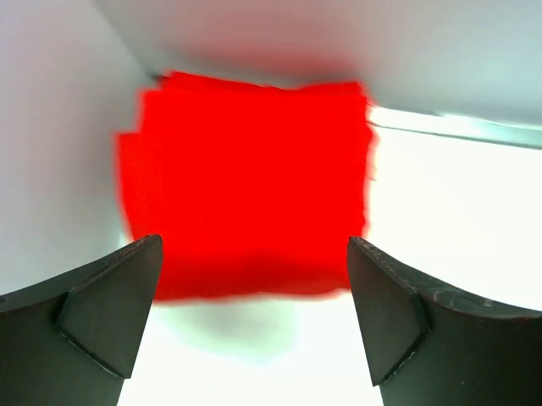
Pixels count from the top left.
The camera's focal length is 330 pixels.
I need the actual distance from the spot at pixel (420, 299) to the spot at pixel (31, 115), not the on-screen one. 29.6 cm
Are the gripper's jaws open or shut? Open
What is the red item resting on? A bright white surface
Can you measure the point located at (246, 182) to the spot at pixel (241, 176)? 0.7 cm
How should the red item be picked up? Grip it gently by an edge and lift it slowly, keeping clear of the grey walls.
